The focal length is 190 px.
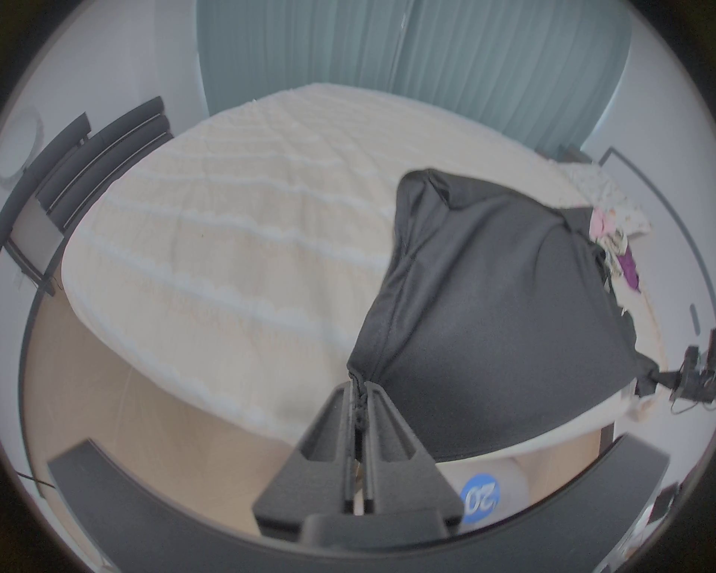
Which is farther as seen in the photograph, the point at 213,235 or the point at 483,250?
the point at 483,250

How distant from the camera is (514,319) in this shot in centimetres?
15.9

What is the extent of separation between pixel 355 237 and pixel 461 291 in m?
0.113

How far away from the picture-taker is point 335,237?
18.3cm

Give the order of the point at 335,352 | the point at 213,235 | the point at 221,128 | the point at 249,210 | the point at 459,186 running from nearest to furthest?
the point at 335,352 < the point at 213,235 < the point at 249,210 < the point at 459,186 < the point at 221,128

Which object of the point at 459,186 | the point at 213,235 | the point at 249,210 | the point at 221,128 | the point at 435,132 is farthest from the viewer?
the point at 435,132

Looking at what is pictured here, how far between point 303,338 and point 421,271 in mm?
112

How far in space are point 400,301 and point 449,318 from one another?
1.81 inches

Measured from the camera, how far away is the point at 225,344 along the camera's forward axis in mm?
120

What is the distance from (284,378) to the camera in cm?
11.7

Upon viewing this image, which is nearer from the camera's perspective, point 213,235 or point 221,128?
point 213,235

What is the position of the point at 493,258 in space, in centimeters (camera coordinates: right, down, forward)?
(15.3, -3.1, 18.7)

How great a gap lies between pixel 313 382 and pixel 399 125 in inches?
23.36

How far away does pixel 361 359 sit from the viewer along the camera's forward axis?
0.415ft

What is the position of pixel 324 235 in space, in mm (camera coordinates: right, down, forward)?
(-31, -49, 182)

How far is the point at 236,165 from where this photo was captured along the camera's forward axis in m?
0.235

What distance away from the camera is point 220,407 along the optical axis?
0.335 ft

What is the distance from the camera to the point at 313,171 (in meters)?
0.239

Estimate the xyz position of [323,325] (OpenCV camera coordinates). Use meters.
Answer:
(-0.024, 0.028, 0.138)

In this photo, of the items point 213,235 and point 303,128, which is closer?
point 213,235

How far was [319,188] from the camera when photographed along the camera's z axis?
0.220 meters

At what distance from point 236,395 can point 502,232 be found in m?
0.321

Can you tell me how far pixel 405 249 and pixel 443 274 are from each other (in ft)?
0.139
